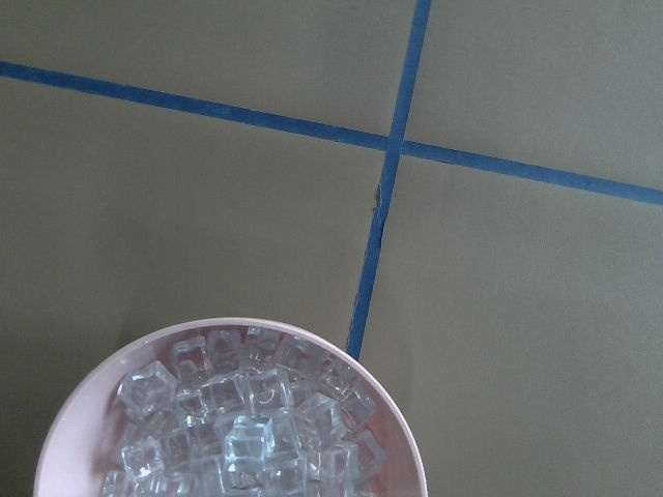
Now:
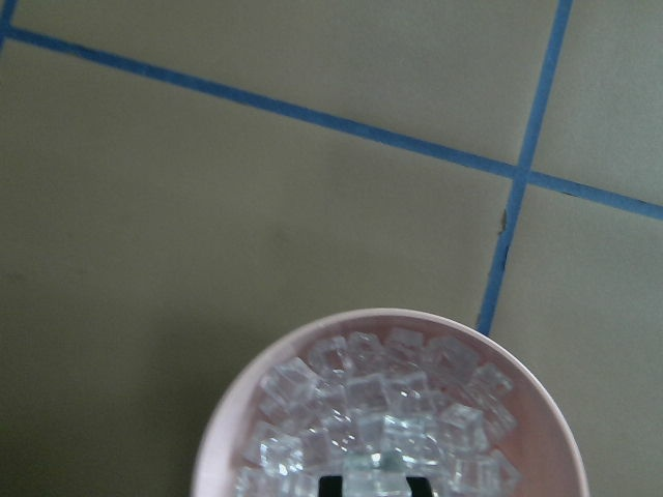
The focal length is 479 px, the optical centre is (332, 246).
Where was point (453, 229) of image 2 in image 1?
[325, 209]
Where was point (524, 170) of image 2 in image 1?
[397, 140]
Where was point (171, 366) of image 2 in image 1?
[49, 370]
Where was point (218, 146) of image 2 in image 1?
[69, 139]
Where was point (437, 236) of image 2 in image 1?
[310, 218]
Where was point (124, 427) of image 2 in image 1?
[11, 433]
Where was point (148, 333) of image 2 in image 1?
[22, 340]
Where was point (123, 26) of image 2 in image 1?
out of view
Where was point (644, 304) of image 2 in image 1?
[526, 272]
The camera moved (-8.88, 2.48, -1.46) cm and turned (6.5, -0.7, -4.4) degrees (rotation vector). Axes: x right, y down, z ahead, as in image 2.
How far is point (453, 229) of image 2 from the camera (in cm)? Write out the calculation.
In image 1: (325, 209)
Lens distortion: small
With the camera's turn undone = (325, 209) rotated by (-6.5, 0.7, 4.4) degrees = (332, 263)
Shift in x = 332 − 453 = -121 px
Pixels from centre = 332 − 332 = 0 px
Depth = (focal length × move right − pixels from centre × move ahead) ÷ shift = (479 × (-8.88) − 0 × (-1.46)) ÷ (-121) = (-4253.52 − 0) ÷ (-121) = -4253.52 ÷ (-121) = 35.2 cm
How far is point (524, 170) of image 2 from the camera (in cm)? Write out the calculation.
In image 1: (397, 140)
Lens distortion: small
With the camera's turn undone = (397, 140) rotated by (-6.5, 0.7, 4.4) degrees = (408, 201)
Shift in x = 408 − 524 = -116 px
Pixels from centre = 408 − 332 = 76 px
Depth = (focal length × move right − pixels from centre × move ahead) ÷ shift = (479 × (-8.88) − 76 × (-1.46)) ÷ (-116) = (-4253.52 − (-110.96)) ÷ (-116) = -4142.56 ÷ (-116) = 35.7 cm
